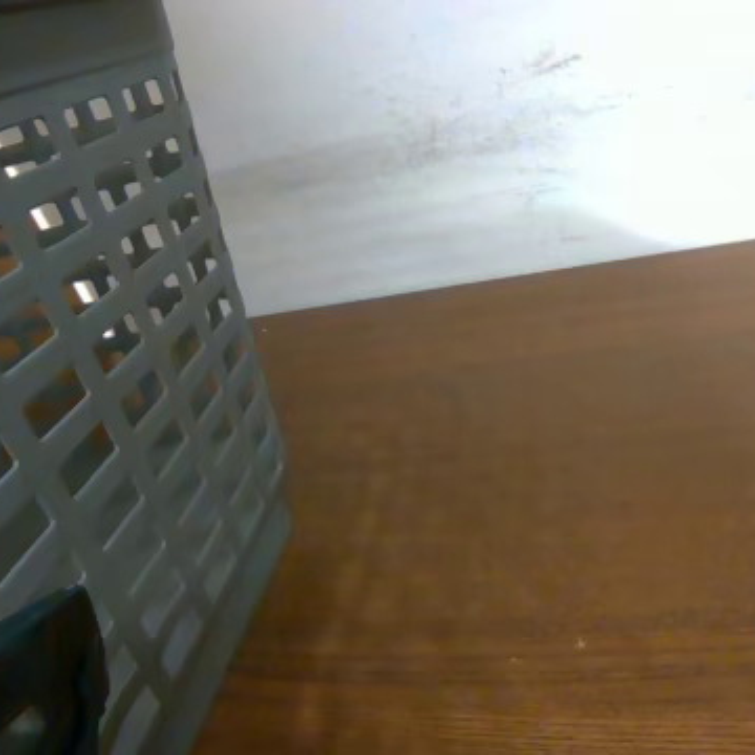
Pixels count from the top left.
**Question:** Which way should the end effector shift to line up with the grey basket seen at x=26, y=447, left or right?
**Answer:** Left.

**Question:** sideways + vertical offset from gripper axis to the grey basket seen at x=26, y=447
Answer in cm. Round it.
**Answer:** 12 cm to the left and 3 cm down.

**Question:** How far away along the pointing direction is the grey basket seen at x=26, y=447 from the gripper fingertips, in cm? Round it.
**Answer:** About 10 cm.

